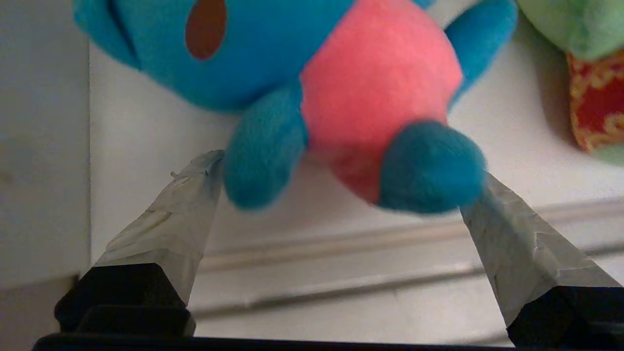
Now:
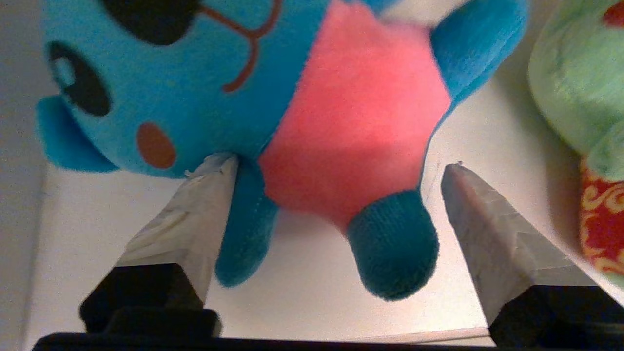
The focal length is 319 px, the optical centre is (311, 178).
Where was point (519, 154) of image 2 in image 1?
[509, 60]
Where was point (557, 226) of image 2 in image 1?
[550, 122]
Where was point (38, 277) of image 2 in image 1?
[94, 187]
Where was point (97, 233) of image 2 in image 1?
[137, 152]
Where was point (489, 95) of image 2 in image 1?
hidden
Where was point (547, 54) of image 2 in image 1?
out of view
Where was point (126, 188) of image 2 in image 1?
[159, 113]
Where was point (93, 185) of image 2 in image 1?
[130, 113]
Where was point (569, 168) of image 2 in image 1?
[557, 69]
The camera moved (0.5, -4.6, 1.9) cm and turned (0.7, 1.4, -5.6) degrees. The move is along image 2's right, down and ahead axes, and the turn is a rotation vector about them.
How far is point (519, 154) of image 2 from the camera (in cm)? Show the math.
Same point in image 1: (509, 60)
Lens distortion: small
Corrected for the turn = (509, 60) rotated by (-0.7, -1.4, 5.6) degrees = (508, 85)
Disparity in y = 85 - 154 = -69 px
Pixels from centre = 85 - 178 = -93 px
Depth = (focal length * move down - pixels from centre * move ahead) / disparity = (319 * (-4.6) - (-93) * 1.9) / (-69) = (-1467.4 - (-176.7)) / (-69) = -1290.7 / (-69) = 18.7 cm
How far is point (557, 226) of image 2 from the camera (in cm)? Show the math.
Same point in image 1: (550, 122)
Lens distortion: small
Corrected for the turn = (550, 122) rotated by (-0.7, -1.4, 5.6) degrees = (542, 150)
Disparity in y = 150 - 226 = -76 px
Pixels from centre = 150 - 178 = -28 px
Depth = (focal length * move down - pixels from centre * move ahead) / disparity = (319 * (-4.6) - (-28) * 1.9) / (-76) = (-1467.4 - (-53.2)) / (-76) = -1414.2 / (-76) = 18.6 cm
